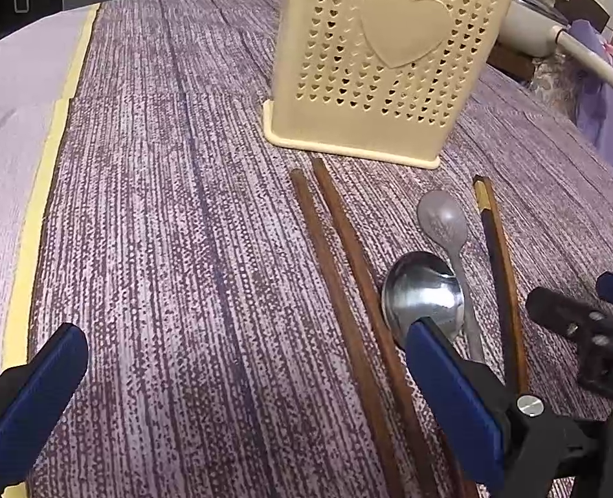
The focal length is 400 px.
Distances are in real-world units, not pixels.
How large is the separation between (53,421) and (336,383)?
0.351ft

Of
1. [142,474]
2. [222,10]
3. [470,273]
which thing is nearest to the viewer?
[142,474]

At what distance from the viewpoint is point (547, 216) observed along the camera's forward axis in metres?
0.278

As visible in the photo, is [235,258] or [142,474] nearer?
[142,474]

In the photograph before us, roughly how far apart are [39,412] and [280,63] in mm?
213

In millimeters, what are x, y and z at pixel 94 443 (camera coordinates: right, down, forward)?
(-71, 71, 113)

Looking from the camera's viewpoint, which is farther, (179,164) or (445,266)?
(179,164)

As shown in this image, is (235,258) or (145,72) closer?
(235,258)

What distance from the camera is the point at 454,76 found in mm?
224

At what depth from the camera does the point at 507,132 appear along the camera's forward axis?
36.7 cm

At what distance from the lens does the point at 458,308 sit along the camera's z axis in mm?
171

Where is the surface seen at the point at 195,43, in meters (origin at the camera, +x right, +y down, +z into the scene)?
(-0.106, -0.204, 0.346)

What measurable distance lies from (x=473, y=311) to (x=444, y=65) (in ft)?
0.476

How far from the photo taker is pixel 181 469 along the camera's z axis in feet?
0.384

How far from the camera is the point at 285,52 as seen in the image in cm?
20.9

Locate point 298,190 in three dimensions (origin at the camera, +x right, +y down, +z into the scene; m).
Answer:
(-0.004, -0.033, 0.225)

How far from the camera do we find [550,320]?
0.529 feet

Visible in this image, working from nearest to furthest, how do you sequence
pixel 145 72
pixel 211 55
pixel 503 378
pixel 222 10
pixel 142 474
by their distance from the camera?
pixel 142 474, pixel 503 378, pixel 145 72, pixel 211 55, pixel 222 10

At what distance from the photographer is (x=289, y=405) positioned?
5.65 inches

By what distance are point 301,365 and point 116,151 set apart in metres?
0.164

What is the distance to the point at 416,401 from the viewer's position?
0.510 ft

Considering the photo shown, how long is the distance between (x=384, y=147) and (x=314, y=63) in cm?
8.0

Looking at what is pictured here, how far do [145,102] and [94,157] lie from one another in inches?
2.70
